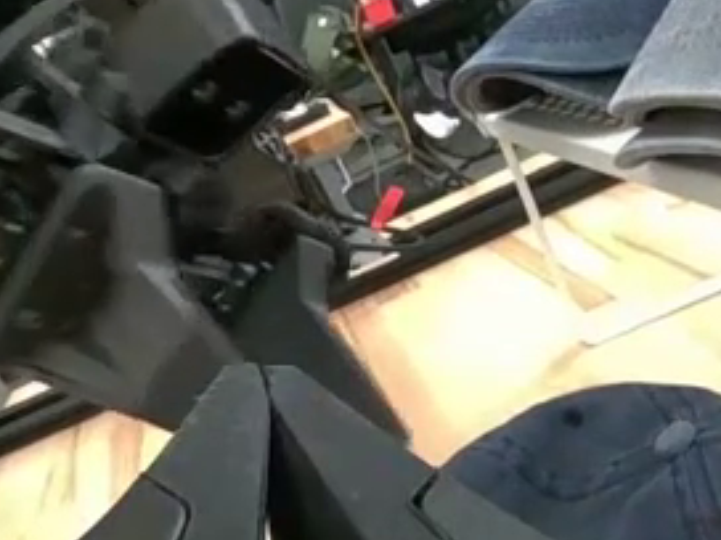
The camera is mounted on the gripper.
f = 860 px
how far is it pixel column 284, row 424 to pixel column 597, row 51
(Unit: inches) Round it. 13
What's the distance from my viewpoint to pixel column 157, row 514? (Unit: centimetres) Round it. 7
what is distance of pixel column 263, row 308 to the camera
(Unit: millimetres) 260
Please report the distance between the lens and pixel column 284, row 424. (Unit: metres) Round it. 0.09
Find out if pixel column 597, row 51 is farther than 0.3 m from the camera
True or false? True.
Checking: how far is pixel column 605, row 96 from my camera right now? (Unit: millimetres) 397
